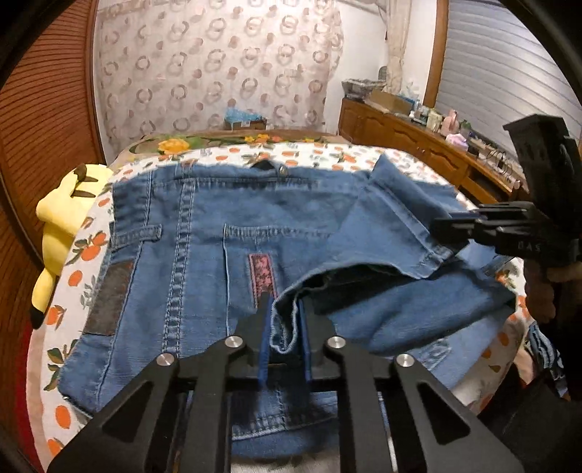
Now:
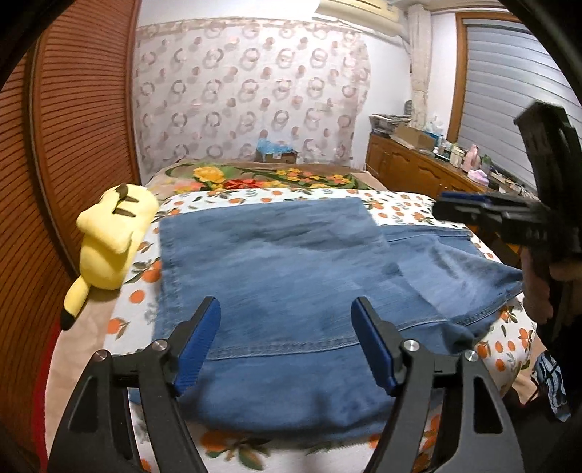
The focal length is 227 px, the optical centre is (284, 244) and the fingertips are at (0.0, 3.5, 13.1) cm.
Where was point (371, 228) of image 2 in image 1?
[342, 183]
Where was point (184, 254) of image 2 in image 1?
[126, 223]
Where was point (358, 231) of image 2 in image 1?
[324, 187]
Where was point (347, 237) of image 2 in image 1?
[312, 192]
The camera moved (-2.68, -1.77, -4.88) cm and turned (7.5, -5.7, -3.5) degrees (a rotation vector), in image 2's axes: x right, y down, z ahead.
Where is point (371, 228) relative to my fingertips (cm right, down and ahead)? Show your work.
In image 1: (342, 183)
Lens distortion: too large to triangulate
Depth ≈ 27.9 cm
Right of the camera ≈ 11.3 cm
Down from the camera ≈ -2.1 cm
Offset = (right, down, depth) − fingertips = (11.3, -2.1, 27.9) − (0.0, 3.5, 13.1) = (11.3, -5.6, 14.8) cm
Between the fingers? no
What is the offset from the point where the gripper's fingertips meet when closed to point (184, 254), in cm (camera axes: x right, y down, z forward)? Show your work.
In image 1: (126, 223)
Lens distortion: too large to triangulate
Depth ≈ 21.5 cm
Right of the camera ≈ -10.2 cm
Down from the camera ≈ 1.0 cm
Offset = (right, down, depth) − fingertips = (-10.2, 1.0, 21.5) − (0.0, 3.5, 13.1) = (-10.2, -2.5, 8.4) cm
Between the fingers? no
